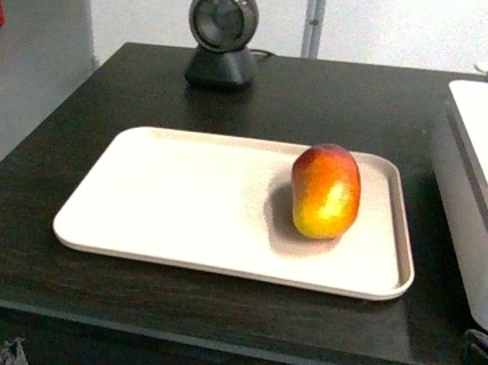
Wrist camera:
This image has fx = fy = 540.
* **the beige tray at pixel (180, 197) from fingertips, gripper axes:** 2 cm to the left, 17 cm down and 39 cm forward
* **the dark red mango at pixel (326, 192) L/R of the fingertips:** right
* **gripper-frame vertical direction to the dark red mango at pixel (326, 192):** down
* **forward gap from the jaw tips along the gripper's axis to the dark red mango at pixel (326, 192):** 32 cm
